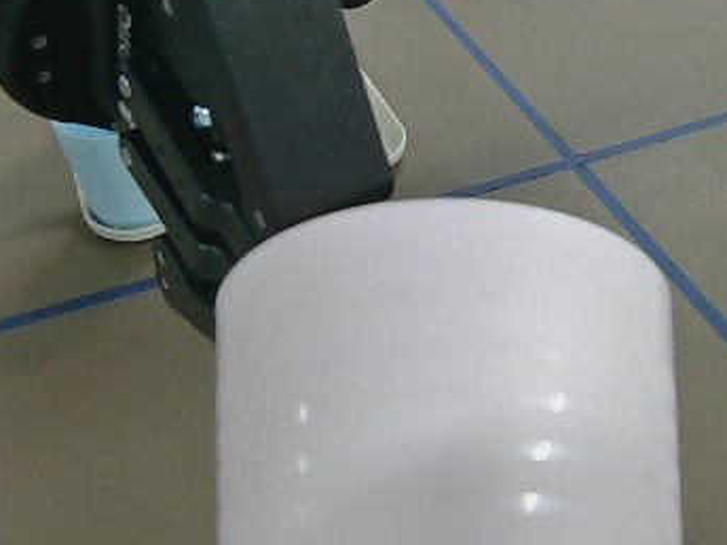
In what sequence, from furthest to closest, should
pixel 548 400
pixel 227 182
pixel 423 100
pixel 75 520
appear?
1. pixel 423 100
2. pixel 75 520
3. pixel 227 182
4. pixel 548 400

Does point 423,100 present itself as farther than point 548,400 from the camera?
Yes

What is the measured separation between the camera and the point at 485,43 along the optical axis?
78.1 cm

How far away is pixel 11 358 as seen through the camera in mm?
567

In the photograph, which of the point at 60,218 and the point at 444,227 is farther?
the point at 60,218

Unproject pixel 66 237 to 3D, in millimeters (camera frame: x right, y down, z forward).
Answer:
(-191, -23, 640)

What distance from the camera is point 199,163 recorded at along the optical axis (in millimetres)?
229

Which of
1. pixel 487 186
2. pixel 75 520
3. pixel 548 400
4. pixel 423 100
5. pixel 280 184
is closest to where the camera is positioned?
pixel 548 400

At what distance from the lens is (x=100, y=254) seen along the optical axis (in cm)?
62.5

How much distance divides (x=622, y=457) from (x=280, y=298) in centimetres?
6.1

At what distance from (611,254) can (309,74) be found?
0.077 m

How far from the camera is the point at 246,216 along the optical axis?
219mm

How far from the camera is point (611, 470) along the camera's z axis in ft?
0.496

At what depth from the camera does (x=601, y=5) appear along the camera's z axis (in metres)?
0.811

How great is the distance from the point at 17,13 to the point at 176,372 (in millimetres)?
336

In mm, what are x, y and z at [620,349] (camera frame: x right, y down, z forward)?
(42, 13, 161)

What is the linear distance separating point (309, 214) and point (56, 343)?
1.322 ft

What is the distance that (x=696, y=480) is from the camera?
1.570 ft

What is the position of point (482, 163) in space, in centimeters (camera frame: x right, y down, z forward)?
(8.2, -7.5, 66.7)

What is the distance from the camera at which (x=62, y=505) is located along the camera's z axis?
495mm

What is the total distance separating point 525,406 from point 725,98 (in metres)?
0.623

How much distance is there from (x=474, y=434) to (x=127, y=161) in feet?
0.512

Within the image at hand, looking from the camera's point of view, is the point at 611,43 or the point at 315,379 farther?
the point at 611,43
